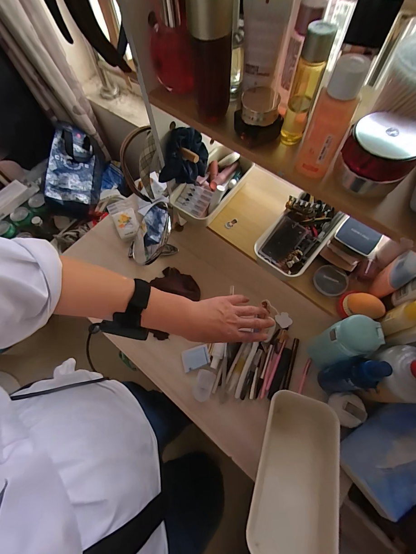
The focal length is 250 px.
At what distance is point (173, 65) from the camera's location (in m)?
0.331

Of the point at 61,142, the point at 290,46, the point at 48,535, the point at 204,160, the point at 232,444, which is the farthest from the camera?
the point at 61,142

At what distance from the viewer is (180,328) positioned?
374mm

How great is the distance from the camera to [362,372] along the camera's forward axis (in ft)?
1.165

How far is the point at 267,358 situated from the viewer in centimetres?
52.0

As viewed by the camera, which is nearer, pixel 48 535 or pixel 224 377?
pixel 48 535

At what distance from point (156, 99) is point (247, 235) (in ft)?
0.927

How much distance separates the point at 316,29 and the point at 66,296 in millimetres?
378

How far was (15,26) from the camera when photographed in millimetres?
611

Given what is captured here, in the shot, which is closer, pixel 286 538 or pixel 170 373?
pixel 286 538

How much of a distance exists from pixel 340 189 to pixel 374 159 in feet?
0.141

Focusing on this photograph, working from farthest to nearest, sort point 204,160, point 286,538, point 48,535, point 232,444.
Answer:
point 204,160 > point 232,444 > point 286,538 > point 48,535

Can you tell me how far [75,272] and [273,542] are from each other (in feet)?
1.395

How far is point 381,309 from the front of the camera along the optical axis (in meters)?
0.408

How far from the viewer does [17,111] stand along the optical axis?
1143 mm

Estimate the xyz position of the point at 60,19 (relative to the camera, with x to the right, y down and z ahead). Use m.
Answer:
(-0.174, -0.304, 0.300)

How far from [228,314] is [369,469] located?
320 mm

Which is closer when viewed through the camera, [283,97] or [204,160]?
[283,97]

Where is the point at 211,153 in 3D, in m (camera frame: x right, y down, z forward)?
(0.009, -0.279, 0.573)

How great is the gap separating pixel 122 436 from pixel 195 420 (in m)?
0.184

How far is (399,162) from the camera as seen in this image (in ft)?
0.762

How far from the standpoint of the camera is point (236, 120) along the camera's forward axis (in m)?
0.316

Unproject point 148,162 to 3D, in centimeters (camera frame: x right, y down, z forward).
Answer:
(-11.4, -21.9, 48.6)
